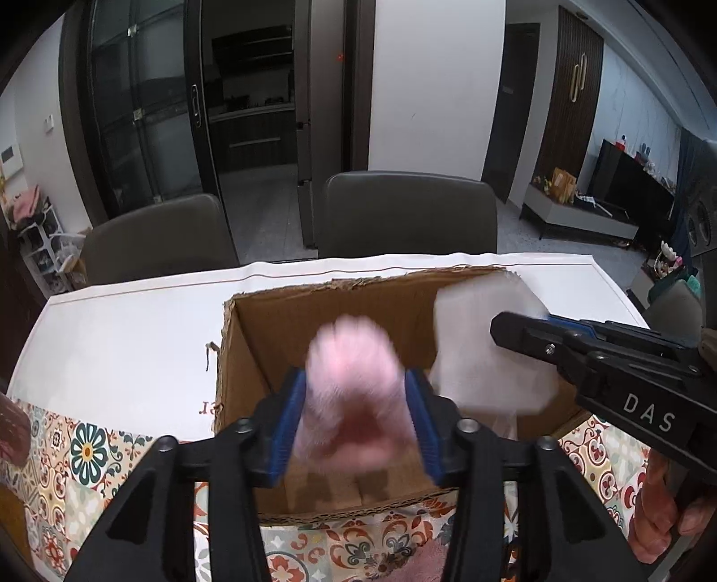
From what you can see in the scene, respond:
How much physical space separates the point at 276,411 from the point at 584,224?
9.565ft

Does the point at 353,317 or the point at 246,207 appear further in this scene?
the point at 246,207

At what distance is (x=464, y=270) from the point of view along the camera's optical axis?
21.1 cm

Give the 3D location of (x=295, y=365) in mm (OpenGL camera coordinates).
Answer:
(-55, -56, -243)

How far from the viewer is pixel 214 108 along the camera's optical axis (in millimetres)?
2232

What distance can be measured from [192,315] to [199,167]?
1.08m

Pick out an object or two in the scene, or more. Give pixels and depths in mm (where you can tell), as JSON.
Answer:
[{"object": "open cardboard box", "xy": [269, 340], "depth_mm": 214}, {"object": "white table covering", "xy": [135, 331], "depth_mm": 331}, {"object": "patterned floral cloth", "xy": [90, 452]}, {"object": "fluffy pink sock", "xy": [354, 381]}]

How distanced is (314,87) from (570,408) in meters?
1.42

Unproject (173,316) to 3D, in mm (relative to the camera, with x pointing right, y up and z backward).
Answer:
(-280, -18, -358)

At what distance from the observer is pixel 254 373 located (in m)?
0.21

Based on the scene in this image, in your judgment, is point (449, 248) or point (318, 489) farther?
point (449, 248)

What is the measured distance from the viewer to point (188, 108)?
81.5 centimetres

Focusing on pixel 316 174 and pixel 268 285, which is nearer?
pixel 268 285

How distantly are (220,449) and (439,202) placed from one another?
533 millimetres

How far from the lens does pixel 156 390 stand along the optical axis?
0.890 feet

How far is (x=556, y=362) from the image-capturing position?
0.09 meters

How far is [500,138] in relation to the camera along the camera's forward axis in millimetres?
2341

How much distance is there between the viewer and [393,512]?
201mm
